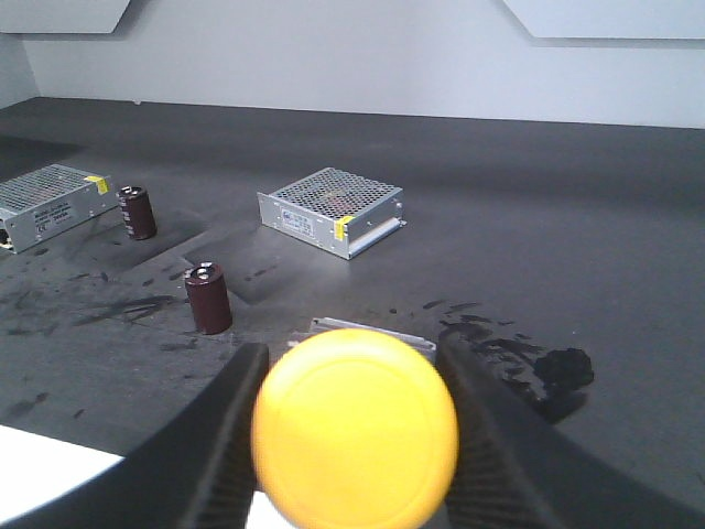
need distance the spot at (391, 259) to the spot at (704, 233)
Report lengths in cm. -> 32.0
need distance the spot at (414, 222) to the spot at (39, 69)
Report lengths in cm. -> 94.1
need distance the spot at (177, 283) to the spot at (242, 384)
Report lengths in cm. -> 43.7
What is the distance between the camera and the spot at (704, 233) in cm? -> 55.7
